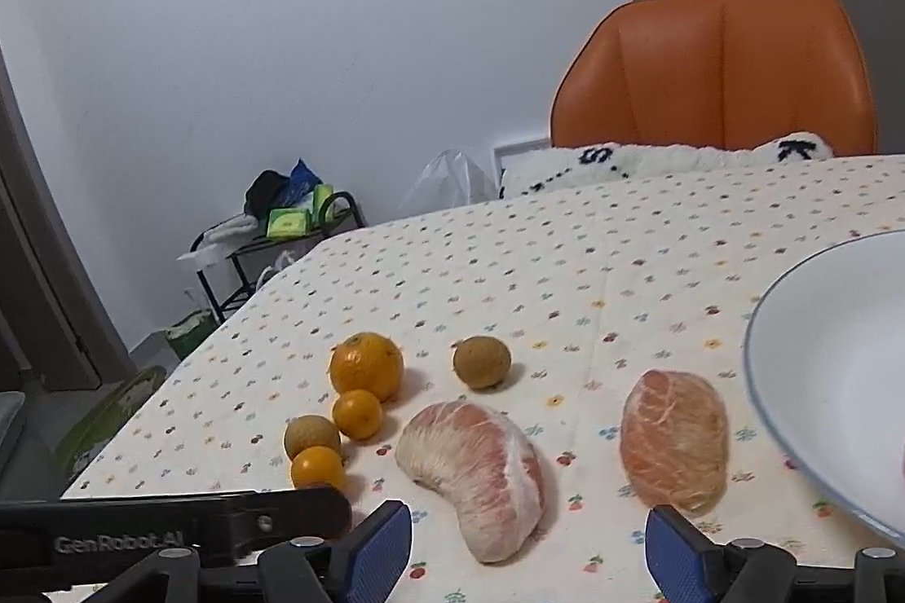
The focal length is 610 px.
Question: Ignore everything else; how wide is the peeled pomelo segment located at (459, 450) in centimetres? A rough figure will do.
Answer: 4 cm.

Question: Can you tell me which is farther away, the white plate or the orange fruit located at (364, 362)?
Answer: The orange fruit.

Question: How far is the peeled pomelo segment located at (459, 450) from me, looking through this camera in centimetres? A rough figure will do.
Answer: 24 cm.

